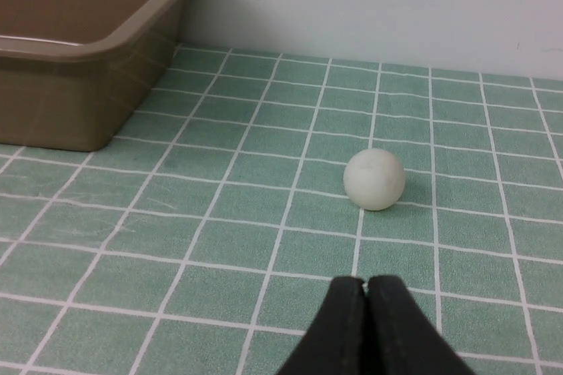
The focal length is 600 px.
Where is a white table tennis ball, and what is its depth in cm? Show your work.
Location: (373, 176)
Opposite edges: (343, 179), (405, 179)
Size in the image = 405 − 343 = 62 px
Actual size ≈ 4.0 cm
Distance from the camera = focal length × actual size ÷ size in the image = 600 × 4.0 ÷ 62 = 38.7 cm
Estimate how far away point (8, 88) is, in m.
0.389
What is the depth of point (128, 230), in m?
0.367
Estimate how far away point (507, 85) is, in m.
0.581
